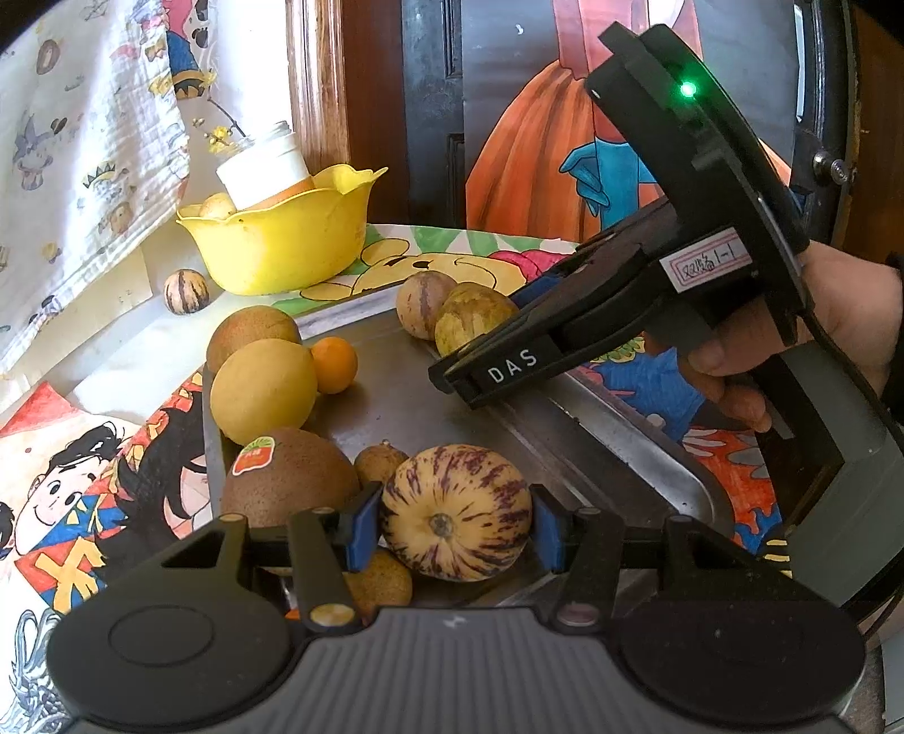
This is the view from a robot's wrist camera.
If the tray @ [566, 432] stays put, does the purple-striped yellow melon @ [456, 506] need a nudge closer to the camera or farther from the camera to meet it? farther
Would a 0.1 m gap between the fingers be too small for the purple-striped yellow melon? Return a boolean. false
